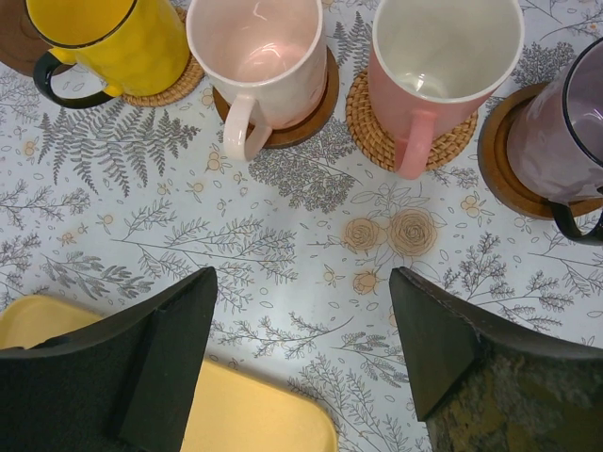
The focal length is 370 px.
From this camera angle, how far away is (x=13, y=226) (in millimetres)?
338

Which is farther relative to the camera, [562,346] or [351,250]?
[351,250]

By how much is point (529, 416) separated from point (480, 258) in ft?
0.83

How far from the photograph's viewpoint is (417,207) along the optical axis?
301mm

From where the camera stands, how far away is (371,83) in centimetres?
24.1

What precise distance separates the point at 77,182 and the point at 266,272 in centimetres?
19.5

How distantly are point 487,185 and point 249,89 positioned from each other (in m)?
0.20

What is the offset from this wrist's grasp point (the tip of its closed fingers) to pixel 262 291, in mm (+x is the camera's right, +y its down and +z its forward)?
(-35, 32, 158)

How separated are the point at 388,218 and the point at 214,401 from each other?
0.21m

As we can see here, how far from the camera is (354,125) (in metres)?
0.31

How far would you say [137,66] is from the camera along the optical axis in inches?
10.91

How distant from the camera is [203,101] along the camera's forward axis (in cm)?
32.9

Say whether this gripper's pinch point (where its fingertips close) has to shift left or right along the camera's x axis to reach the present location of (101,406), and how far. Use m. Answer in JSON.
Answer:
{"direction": "left", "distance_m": 0.037}

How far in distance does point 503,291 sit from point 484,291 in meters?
0.01

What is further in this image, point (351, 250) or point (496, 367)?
point (351, 250)

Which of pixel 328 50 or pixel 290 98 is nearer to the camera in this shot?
pixel 290 98

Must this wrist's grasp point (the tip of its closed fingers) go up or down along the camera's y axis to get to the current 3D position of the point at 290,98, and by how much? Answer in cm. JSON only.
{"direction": "up", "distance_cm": 10.8}

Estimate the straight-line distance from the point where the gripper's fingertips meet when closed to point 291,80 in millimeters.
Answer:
138

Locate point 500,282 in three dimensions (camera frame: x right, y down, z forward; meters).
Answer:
(0.154, 0.042, 0.289)

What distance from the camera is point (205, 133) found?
1.071 feet

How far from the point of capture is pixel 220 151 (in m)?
0.32

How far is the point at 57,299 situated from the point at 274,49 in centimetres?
28.8

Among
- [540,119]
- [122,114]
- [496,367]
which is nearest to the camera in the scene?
[496,367]

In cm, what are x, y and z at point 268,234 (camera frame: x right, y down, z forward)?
(-3.1, 0.4, 31.2)

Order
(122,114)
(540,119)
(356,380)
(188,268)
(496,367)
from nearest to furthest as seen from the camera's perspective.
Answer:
(496,367), (540,119), (356,380), (188,268), (122,114)

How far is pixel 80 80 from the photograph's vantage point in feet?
1.13

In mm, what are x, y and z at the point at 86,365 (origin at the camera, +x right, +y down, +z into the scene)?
(-38, 24, 63)
